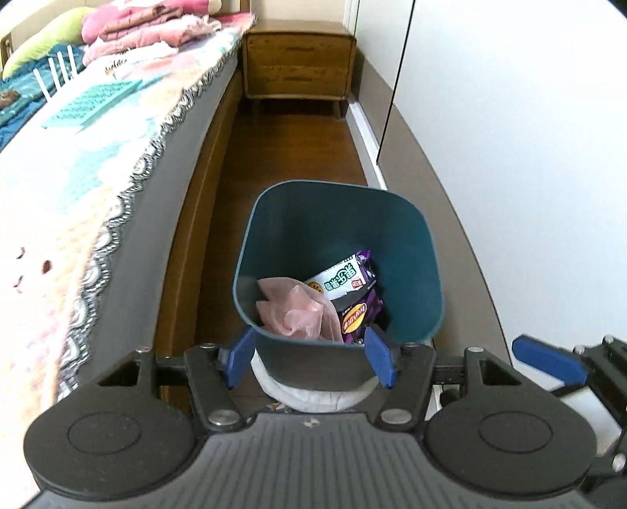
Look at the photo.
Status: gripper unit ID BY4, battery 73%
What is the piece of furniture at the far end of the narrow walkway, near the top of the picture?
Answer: A wooden nightstand
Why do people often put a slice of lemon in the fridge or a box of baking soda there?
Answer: They do it to help reduce unpleasant smells.
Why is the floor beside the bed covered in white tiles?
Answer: It isn't; the floor is dark brown.
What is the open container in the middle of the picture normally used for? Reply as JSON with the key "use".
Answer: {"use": "holding trash"}
Need to know how much deeper point (317, 78) is than the purple wrapper at (360, 313). Give it in inches.
Answer: 26.5 inches
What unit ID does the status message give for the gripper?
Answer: BY4
